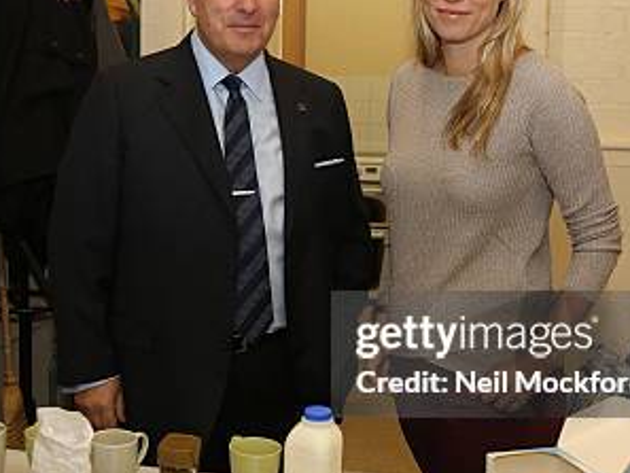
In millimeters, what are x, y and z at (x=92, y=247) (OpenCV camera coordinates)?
(-425, 21, 2136)

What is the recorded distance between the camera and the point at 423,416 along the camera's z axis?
204 centimetres

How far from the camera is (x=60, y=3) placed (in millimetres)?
3319

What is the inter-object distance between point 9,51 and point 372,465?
184 centimetres

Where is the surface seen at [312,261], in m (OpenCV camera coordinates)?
(0.00, 0.05, 2.21)

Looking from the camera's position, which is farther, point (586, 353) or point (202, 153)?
point (586, 353)

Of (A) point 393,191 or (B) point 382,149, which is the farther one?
(B) point 382,149

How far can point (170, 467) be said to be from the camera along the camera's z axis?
1.49m

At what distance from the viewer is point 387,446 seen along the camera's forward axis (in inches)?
163

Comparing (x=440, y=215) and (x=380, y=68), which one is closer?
(x=440, y=215)

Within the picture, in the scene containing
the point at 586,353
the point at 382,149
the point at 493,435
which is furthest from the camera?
the point at 382,149

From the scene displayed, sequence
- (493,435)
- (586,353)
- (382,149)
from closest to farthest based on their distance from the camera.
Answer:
(493,435), (586,353), (382,149)

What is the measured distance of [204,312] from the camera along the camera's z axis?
212 cm

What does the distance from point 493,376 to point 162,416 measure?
2.04 ft

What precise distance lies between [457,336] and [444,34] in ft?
1.79

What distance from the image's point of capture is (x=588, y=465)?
1.45 m

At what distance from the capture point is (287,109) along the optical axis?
7.34 feet

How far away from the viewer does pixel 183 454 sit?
4.89 feet

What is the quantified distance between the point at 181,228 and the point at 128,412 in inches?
14.9

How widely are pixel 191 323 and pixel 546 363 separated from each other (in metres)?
0.66

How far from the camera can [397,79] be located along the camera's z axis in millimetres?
2233

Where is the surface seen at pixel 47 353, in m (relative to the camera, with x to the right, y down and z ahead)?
(-0.97, 0.42, 4.06)

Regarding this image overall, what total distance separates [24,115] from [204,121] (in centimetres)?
124
